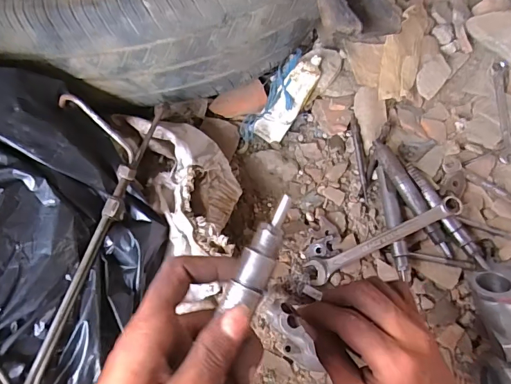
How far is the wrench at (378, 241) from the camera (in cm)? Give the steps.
Opposite edges: (316, 271), (460, 199)
Physical size across the view ≈ 19.8 cm
Size in pixels = √((460 − 316)² + (271 − 199)²) = 161 px
Focal length ≈ 400 px
Distance = focal length × physical size ÷ size in pixels = 400 × 19.8 ÷ 161 = 49.2 cm
